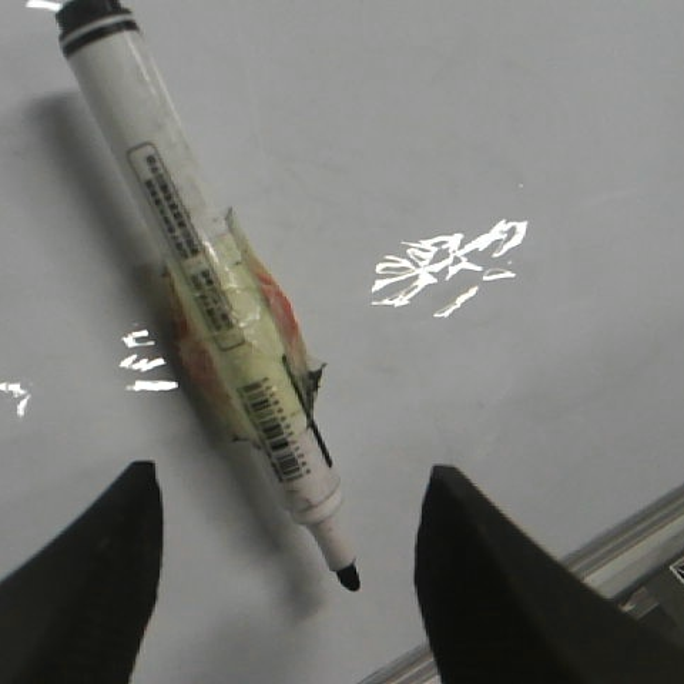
Q: How far do the fingertips need to slide left or right to match up with the marker at (240,338)?
A: Left by 0.4 inches
Q: How far should the end effector advance along its axis to be level with the marker at (240,338)?
A: About 1.7 inches
